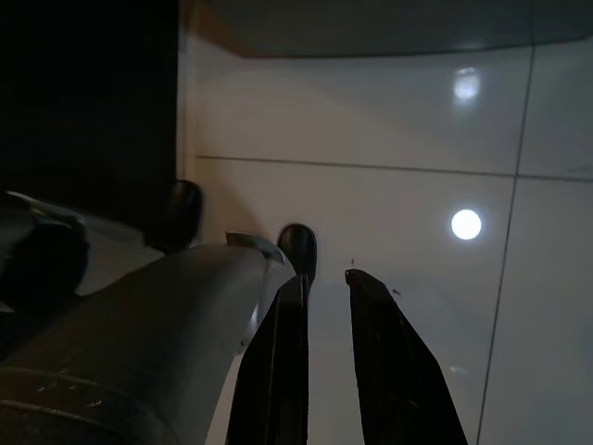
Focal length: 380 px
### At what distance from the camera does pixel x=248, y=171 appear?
25.1 in

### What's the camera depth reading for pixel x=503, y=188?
22.4 in

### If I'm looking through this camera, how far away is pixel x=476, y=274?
22.9 in

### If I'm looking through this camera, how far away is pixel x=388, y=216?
23.5 in

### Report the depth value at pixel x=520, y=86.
21.7 in

